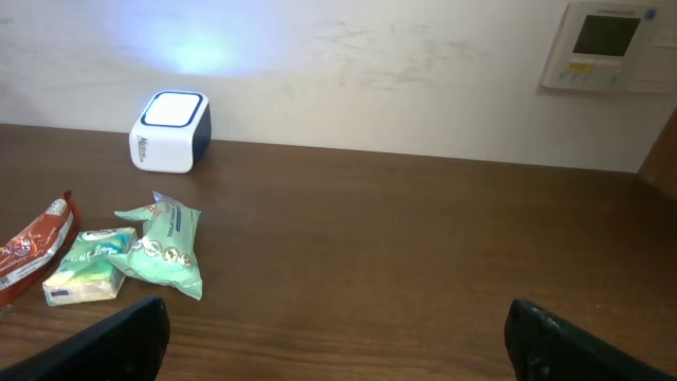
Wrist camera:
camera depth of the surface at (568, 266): 38.6 centimeters
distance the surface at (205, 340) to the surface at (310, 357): 8.5 centimeters
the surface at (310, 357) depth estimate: 26.6 centimeters
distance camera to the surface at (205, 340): 27.2 centimeters
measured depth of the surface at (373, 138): 61.8 centimeters
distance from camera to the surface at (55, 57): 56.7 centimeters
